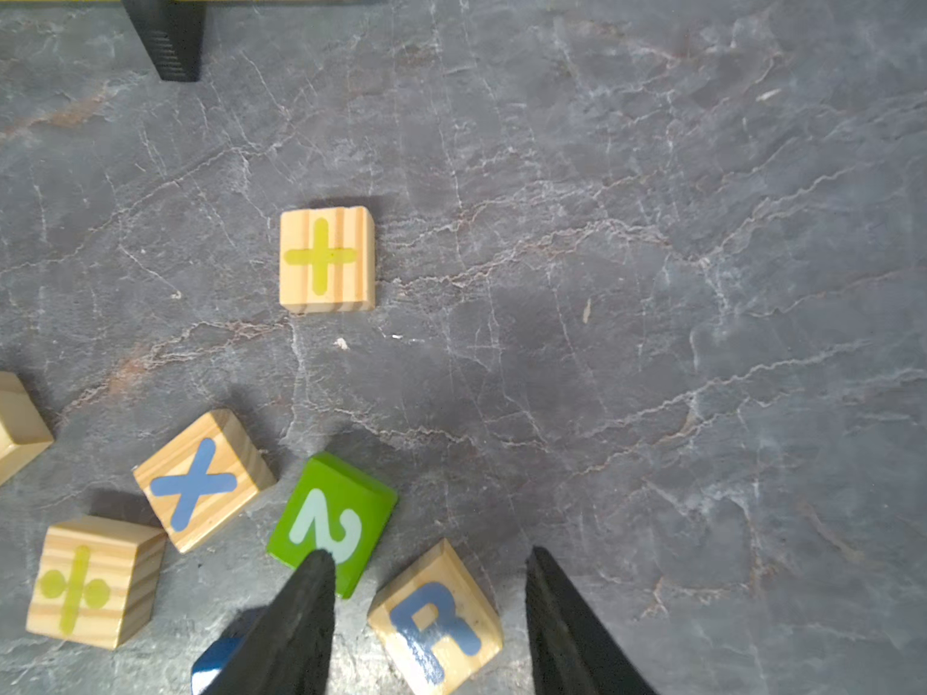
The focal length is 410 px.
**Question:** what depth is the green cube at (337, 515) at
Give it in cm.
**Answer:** 12.2 centimeters.

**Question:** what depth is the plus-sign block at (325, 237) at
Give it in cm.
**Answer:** 13.3 centimeters.

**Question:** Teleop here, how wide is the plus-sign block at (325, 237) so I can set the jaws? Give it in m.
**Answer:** 0.031 meters.

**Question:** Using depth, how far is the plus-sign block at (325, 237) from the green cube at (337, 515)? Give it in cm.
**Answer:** 8.1 centimeters.

